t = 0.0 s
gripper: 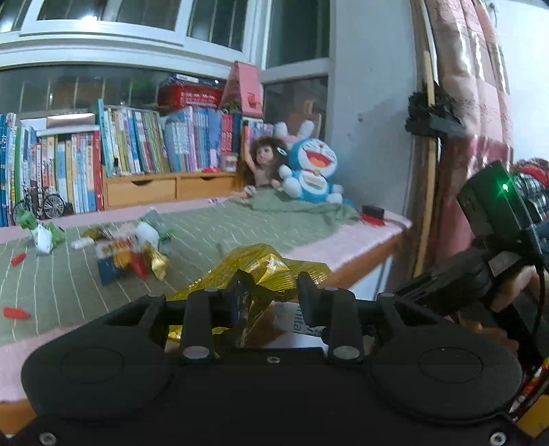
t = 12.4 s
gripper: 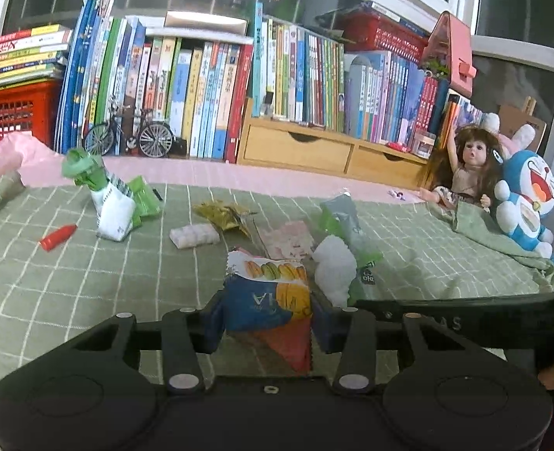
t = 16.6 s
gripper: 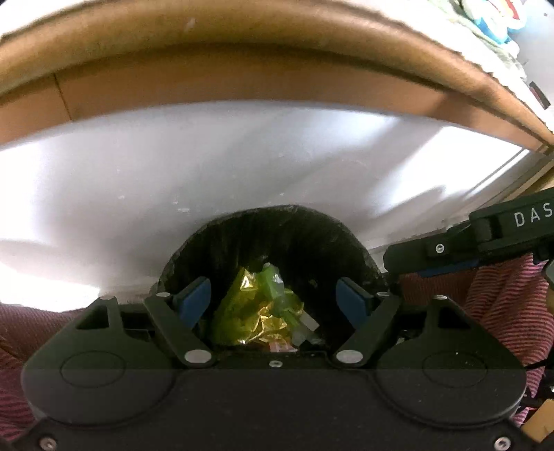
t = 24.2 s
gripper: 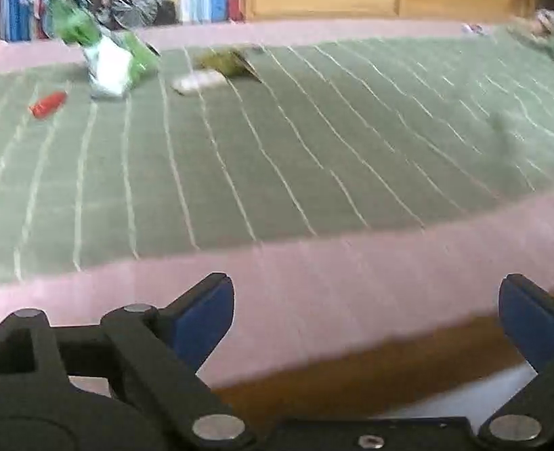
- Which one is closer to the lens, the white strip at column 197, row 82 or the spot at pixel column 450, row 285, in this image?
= spot at pixel column 450, row 285
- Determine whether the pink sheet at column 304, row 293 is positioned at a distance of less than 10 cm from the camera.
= no
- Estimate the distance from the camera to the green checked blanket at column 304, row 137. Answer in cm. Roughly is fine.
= 35
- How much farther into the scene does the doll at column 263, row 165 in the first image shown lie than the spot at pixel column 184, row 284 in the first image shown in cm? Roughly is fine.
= 56
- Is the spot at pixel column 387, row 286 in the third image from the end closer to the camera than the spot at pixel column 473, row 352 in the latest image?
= no
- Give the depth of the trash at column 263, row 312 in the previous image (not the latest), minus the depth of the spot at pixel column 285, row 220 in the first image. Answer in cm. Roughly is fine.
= -26
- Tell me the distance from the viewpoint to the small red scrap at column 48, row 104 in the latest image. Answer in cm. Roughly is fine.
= 38
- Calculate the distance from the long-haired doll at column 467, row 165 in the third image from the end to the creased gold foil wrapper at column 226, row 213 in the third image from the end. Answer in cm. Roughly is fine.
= 60
